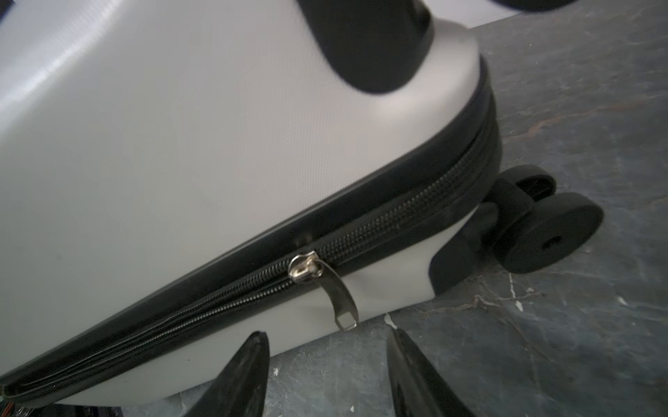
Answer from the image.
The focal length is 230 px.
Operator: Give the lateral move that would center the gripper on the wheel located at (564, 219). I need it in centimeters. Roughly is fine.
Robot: Roughly 13 centimeters to the right.
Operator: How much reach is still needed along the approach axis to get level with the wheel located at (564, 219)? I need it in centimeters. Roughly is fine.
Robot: It's 5 centimeters.
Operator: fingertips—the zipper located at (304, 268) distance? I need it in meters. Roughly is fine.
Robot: The zipper located at (304, 268) is 0.03 meters away.
